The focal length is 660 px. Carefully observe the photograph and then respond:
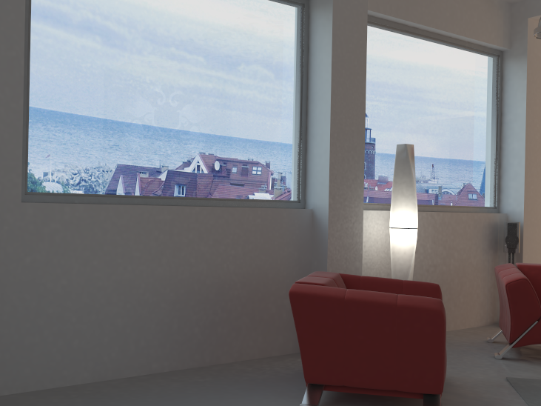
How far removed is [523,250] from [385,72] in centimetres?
252

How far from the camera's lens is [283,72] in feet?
18.1

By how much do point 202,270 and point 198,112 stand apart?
1.21 meters

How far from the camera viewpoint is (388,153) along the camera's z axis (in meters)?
6.28

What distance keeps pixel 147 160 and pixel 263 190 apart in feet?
3.50

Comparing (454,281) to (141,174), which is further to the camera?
(454,281)

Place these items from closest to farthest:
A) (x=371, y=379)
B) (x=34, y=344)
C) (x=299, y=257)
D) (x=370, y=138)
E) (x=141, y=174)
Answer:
1. (x=371, y=379)
2. (x=34, y=344)
3. (x=141, y=174)
4. (x=299, y=257)
5. (x=370, y=138)

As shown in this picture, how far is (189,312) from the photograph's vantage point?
485 centimetres

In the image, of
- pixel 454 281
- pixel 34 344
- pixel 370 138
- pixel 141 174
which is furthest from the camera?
pixel 454 281

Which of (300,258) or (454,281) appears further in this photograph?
(454,281)

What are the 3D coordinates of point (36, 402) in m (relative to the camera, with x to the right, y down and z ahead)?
(-1.41, 1.20, 3.92)

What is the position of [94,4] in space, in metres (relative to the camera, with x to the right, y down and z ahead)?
(-1.21, -1.37, 4.54)

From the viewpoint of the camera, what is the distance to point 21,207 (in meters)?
4.12

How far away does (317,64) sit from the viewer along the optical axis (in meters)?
5.55

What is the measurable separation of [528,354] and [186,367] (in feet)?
9.59

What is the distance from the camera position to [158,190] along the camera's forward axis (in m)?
4.84

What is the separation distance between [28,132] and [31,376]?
1.56 m

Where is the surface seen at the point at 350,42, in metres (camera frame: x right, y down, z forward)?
(0.67, -1.34, 5.53)

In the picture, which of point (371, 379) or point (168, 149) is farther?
point (168, 149)

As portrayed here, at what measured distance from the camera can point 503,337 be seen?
6350 mm

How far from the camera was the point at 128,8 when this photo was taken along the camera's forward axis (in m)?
4.69

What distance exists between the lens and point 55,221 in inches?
167

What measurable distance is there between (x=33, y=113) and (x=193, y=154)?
122 cm
